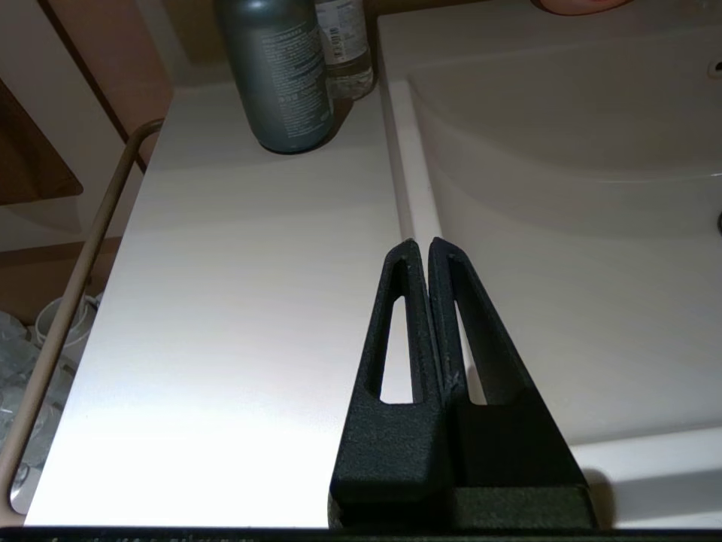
### The spot at pixel (129, 492) or the spot at pixel (548, 49), which one's closer?
the spot at pixel (129, 492)

### What depth does the camera see the spot at pixel (608, 198) at?
44.1 cm

### What is the depth value of the spot at pixel (191, 361)?
31.2 cm

### Work out how far the spot at pixel (148, 345) is from the camera's viewpoint.
32.4 cm

### In this image, is the spot at pixel (335, 95) over 90 cm away from the camera? True or false?
false

### Compute the depth of the spot at pixel (126, 136) in camera coordinates.
59.8 cm

